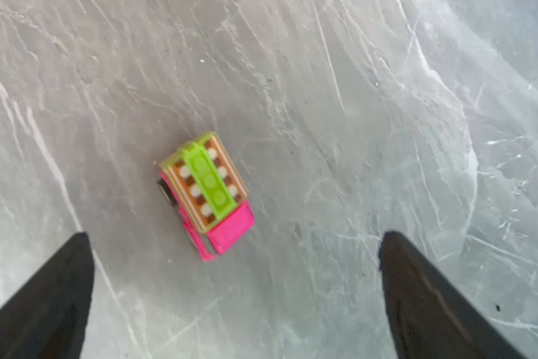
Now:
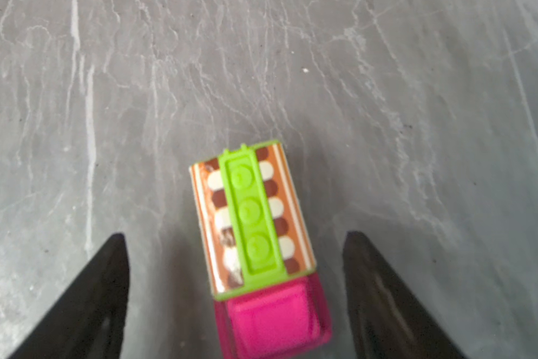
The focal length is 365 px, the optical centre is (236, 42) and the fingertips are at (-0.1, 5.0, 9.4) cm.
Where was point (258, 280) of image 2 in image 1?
[223, 213]
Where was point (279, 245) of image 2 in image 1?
[229, 191]
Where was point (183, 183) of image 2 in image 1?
[139, 169]
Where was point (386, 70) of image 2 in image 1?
[252, 46]
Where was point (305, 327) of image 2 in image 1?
[248, 223]
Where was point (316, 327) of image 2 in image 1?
[252, 219]
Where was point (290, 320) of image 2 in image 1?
[240, 223]
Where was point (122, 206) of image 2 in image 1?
[99, 203]
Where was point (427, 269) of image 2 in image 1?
[289, 159]
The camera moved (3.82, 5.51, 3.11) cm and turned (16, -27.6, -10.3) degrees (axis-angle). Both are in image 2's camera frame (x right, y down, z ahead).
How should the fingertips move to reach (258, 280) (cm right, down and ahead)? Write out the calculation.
In image 1: (223, 213)
Lens distortion: small
Corrected for the turn = (223, 213) rotated by (-16, 27.6, 10.3) degrees = (374, 399)
Shift in y = 399 - 280 = 119 px
Pixels from centre = 399 - 42 = 357 px
Depth = (focal length * move down - pixels from centre * move ahead) / shift = (365 * 5.51 - 357 * 3.11) / 119 = (2011.15 - 1110.27) / 119 = 900.88 / 119 = 7.6 cm
Right of the camera: about 0.5 cm
Down from the camera: about 4.6 cm
From the fingertips = (right, down, depth) - fingertips = (0.5, 4.6, 7.6) - (-0.1, 5.0, 9.4) = (0.6, -0.4, -1.8) cm
Between the fingers? maybe
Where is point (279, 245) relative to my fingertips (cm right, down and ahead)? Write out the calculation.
In image 1: (229, 191)
Lens distortion: small
Corrected for the turn = (229, 191) rotated by (-16, 27.6, 10.3) degrees = (387, 370)
Shift in y = 370 - 245 = 125 px
Pixels from centre = 370 - 42 = 328 px
Depth = (focal length * move down - pixels from centre * move ahead) / shift = (365 * 5.51 - 328 * 3.11) / 125 = (2011.15 - 1020.08) / 125 = 991.07 / 125 = 7.9 cm
Right of the camera: about 0.9 cm
Down from the camera: about 4.1 cm
From the fingertips = (right, down, depth) - fingertips = (0.9, 4.1, 7.9) - (-0.1, 5.0, 9.4) = (1.0, -0.9, -1.5) cm
Between the fingers? maybe
